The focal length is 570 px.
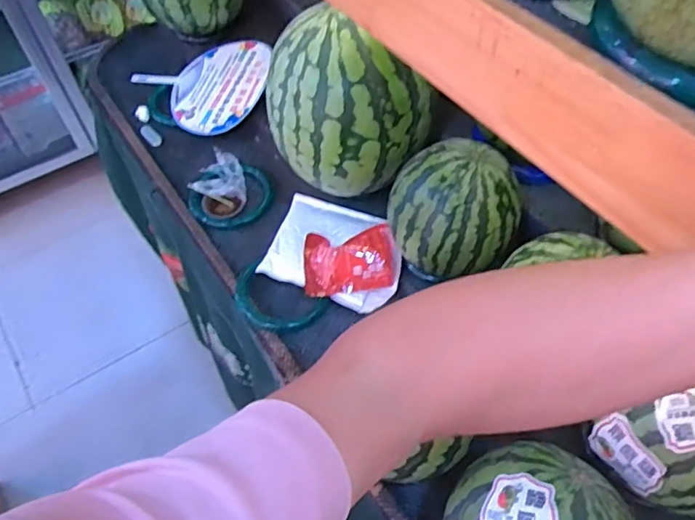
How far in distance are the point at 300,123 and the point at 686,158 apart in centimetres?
50.8

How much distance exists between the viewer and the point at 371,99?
0.717 m

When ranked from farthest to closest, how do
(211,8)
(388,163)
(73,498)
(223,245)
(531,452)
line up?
(211,8)
(223,245)
(388,163)
(531,452)
(73,498)

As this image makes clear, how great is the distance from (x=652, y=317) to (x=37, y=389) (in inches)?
76.65

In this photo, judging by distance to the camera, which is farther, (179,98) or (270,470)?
(179,98)

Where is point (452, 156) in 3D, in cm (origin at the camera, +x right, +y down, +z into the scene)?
(13.2, -13.0, 71.3)

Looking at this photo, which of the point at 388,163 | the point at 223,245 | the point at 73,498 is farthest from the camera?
the point at 223,245

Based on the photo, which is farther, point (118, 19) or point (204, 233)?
point (118, 19)

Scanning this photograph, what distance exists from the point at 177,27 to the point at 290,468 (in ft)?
3.475

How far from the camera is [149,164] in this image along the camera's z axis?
42.29 inches

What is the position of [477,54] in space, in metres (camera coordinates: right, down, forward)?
(0.100, -0.158, 0.437)

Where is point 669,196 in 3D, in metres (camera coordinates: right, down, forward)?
(0.199, -0.039, 0.352)

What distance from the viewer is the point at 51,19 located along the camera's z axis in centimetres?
195.3

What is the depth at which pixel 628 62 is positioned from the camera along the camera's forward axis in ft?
1.217

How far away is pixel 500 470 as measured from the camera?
546 mm

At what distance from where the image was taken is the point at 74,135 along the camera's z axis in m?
2.250

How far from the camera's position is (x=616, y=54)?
0.374 m

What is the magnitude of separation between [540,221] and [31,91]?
206.6 centimetres

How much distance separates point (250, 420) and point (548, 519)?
34.2cm

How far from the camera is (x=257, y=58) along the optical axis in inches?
43.03

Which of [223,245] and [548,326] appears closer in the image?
[548,326]

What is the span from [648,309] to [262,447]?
18.2 cm

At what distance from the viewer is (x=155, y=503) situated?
249 mm
